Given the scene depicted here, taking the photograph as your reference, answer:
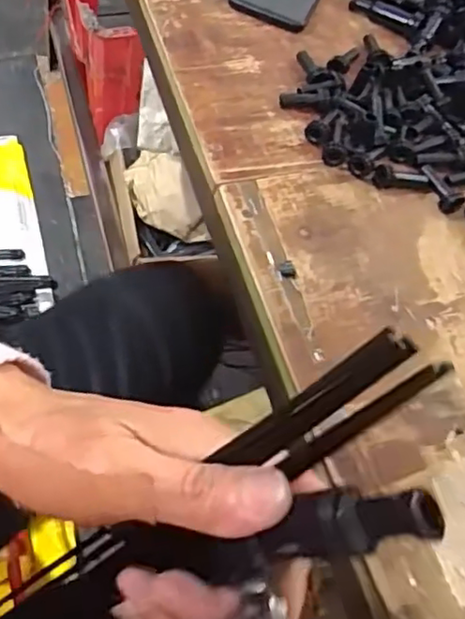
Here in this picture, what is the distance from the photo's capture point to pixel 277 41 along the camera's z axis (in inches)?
19.70

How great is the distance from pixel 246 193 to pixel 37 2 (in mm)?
1252

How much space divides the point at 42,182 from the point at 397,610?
3.589 ft

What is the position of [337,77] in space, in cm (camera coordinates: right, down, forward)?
(8.7, -19.3, 48.5)

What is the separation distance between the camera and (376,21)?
0.538m

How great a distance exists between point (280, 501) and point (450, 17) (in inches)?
19.36

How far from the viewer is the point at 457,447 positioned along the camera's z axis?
39.9 centimetres

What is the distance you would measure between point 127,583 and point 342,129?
35.0cm

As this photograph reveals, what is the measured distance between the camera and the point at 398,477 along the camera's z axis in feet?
1.255

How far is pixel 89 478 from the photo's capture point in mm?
217

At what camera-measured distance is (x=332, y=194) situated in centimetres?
45.0

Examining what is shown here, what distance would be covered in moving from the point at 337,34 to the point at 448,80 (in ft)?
0.338

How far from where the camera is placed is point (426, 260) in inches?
17.52

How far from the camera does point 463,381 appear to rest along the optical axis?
16.35 inches

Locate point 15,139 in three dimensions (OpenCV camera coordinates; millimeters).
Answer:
(-474, -370, 1216)

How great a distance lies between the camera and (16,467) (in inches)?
8.90

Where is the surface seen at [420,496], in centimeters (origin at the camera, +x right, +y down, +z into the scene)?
(4.8, 4.6, 19.2)

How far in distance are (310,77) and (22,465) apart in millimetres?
383
